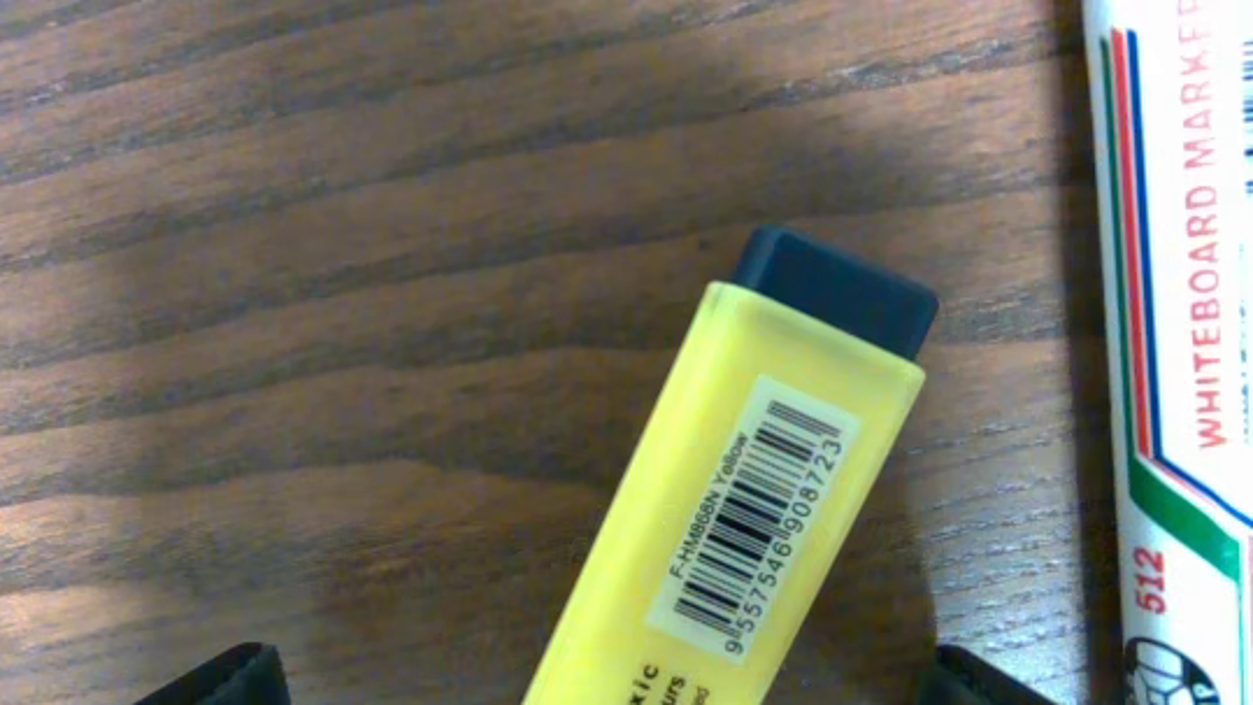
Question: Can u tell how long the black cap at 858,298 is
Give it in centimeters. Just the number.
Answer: 2.1

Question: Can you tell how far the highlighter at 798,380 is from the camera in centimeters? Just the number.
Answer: 7.9

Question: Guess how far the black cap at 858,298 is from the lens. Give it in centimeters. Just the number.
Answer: 8.0

